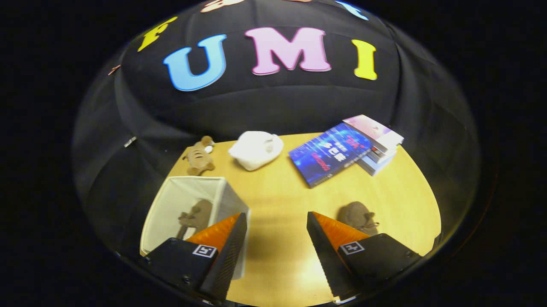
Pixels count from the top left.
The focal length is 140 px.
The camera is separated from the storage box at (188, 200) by 348 millimetres.
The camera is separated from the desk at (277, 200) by 398 millimetres.
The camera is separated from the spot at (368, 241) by 63 millimetres.
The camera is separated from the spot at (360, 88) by 554 millimetres.
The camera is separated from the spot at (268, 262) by 246 millimetres.
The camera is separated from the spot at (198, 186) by 316 millimetres.
